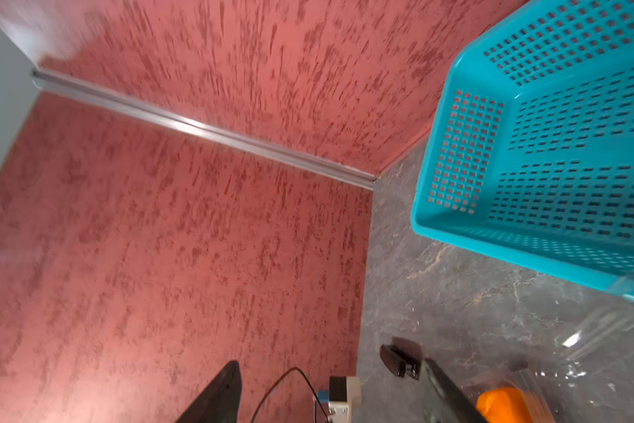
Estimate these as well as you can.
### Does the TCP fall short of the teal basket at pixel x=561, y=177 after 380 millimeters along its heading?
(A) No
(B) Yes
A

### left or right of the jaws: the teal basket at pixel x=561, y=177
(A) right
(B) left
A

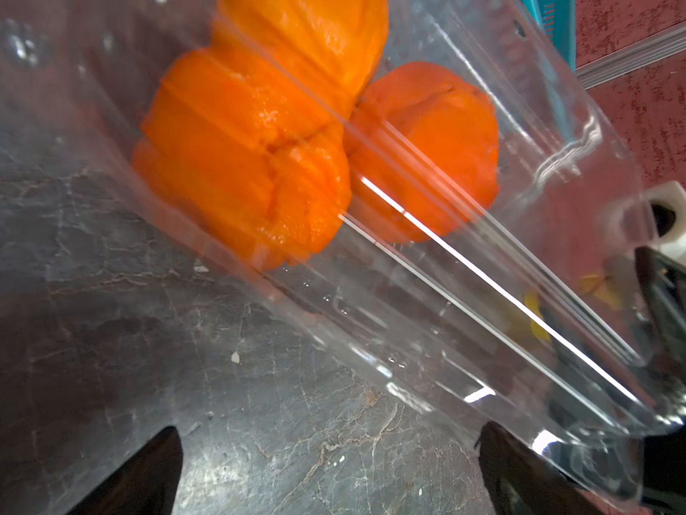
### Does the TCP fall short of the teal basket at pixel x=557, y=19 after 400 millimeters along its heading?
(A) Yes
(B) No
B

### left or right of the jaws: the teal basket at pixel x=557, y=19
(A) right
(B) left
A

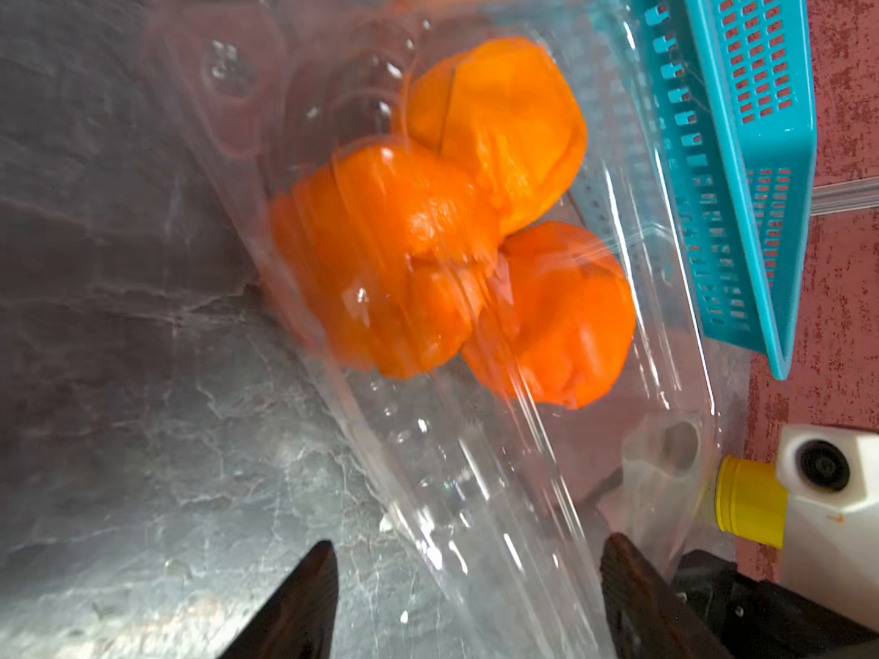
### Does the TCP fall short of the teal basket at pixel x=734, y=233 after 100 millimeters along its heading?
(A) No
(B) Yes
B

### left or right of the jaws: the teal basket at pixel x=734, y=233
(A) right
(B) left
A

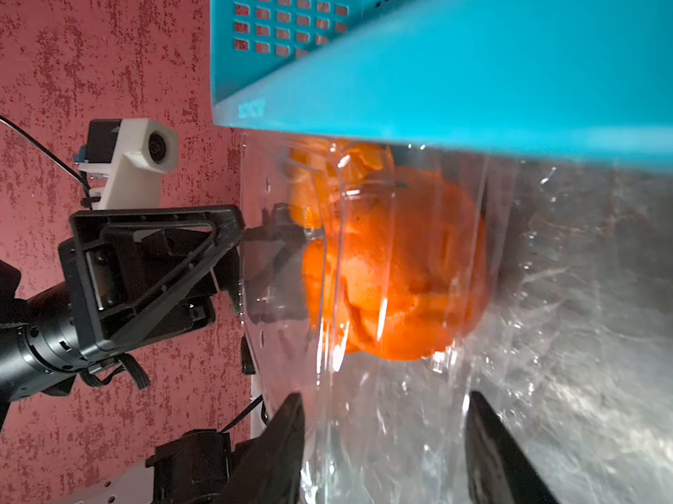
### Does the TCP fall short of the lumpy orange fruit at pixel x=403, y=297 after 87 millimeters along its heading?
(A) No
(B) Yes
A

